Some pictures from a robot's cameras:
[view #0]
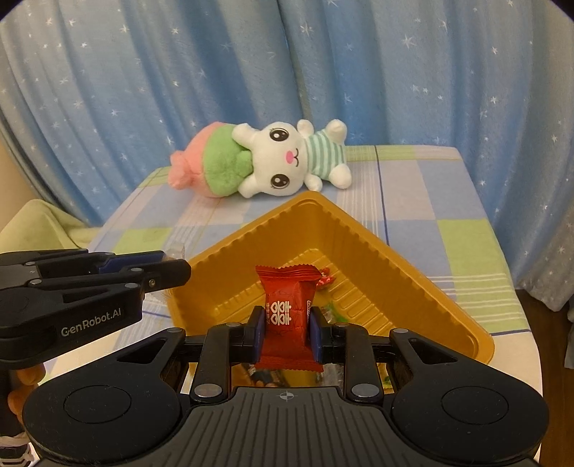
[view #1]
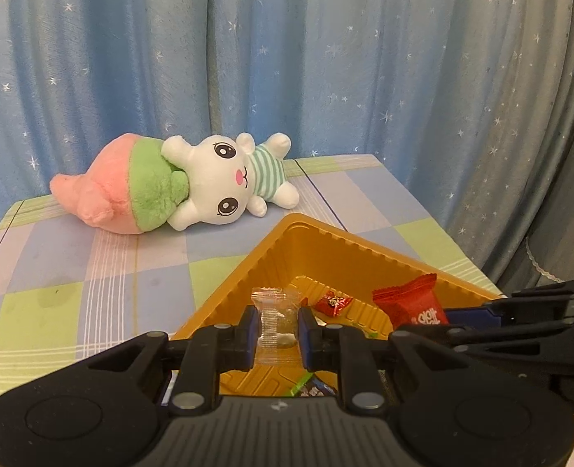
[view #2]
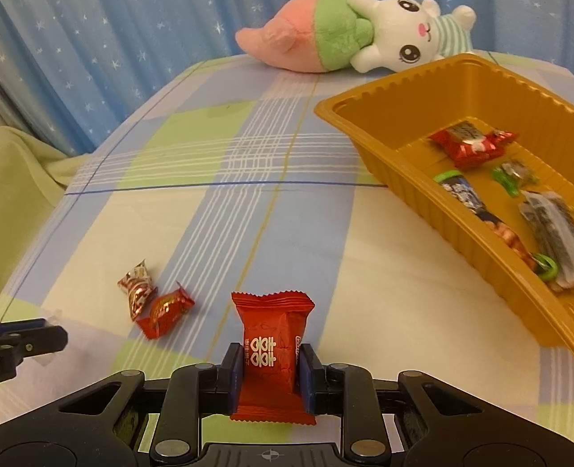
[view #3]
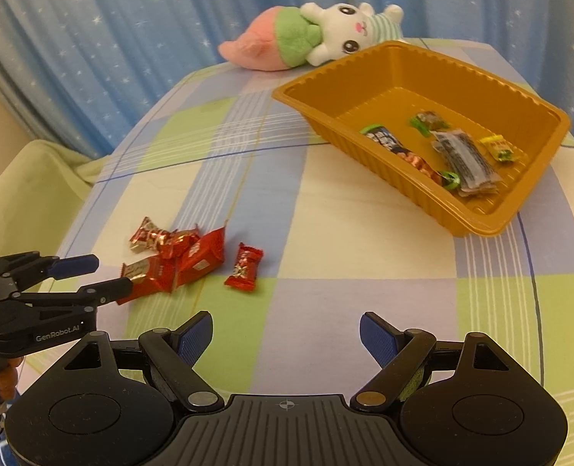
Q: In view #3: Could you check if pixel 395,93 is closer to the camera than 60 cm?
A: yes
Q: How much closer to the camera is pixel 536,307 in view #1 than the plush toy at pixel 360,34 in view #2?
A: 25.6 cm
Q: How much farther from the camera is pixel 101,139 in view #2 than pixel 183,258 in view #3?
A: 78.6 cm
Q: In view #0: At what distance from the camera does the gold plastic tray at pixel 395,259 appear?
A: 22.9 cm
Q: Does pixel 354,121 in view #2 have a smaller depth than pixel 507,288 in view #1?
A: yes
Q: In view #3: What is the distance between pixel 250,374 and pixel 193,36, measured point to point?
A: 83.6 cm
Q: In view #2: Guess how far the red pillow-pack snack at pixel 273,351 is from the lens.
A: 12.9 cm
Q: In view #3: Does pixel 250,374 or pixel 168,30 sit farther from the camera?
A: pixel 168,30
